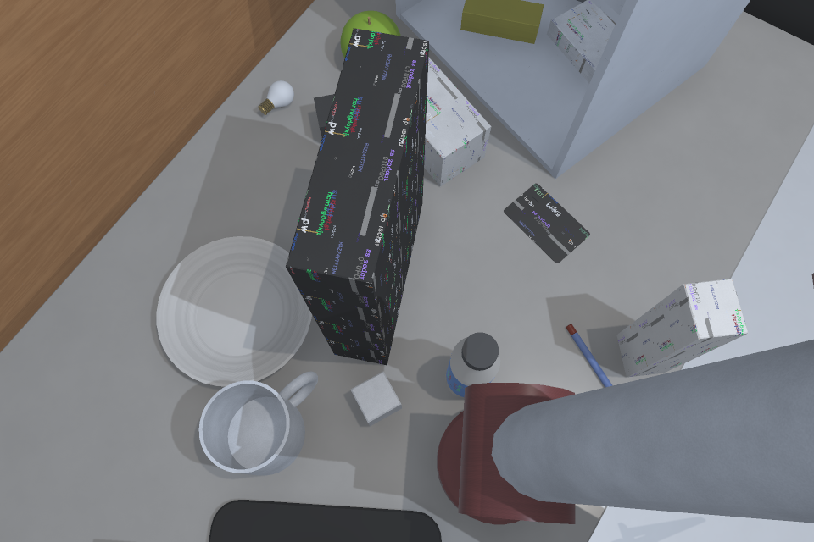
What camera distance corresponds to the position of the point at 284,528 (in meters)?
0.61

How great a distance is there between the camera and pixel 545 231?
2.350 ft

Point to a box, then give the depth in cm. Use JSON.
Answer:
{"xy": [682, 328], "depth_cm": 52.1}

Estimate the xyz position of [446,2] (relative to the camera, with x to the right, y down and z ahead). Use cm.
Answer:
(5.0, -33.9, 81.0)

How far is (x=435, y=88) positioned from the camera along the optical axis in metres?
0.70

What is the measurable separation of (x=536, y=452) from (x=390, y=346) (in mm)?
293

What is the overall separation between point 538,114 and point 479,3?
153 millimetres

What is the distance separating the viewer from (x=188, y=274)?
2.249 ft

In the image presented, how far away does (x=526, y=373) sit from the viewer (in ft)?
2.18

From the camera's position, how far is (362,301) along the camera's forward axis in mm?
452

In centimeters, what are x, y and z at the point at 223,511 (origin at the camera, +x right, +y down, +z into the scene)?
(-17.6, 23.0, 61.4)

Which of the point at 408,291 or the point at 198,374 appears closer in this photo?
the point at 198,374

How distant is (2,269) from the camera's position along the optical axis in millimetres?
840

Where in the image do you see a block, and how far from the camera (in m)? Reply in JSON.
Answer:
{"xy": [503, 19], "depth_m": 0.762}

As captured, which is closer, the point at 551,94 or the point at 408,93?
the point at 408,93

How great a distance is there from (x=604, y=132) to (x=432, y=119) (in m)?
0.20

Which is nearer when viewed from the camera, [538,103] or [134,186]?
[538,103]

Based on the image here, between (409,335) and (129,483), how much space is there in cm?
31.3

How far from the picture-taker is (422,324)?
0.68 meters
